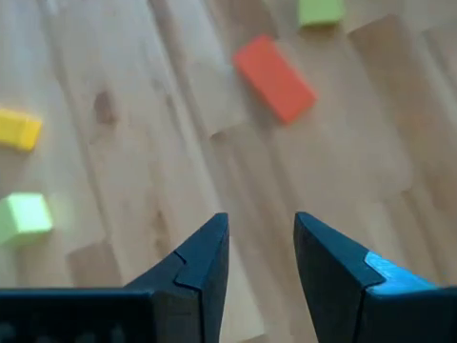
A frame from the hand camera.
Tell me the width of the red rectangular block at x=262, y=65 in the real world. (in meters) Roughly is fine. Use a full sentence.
In reality, the red rectangular block at x=262, y=65 is 0.03m wide.
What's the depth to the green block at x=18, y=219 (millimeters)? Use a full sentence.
From the lens, the green block at x=18, y=219 is about 224mm away.
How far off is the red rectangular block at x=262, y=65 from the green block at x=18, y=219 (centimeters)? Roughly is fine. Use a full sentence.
The Euclidean distance from the green block at x=18, y=219 to the red rectangular block at x=262, y=65 measures 21cm.
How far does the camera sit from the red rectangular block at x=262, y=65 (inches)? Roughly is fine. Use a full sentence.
From the viewpoint of this photo, the red rectangular block at x=262, y=65 is 9in away.
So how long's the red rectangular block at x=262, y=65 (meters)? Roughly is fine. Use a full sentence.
The maximum extent of the red rectangular block at x=262, y=65 is roughly 0.06m.
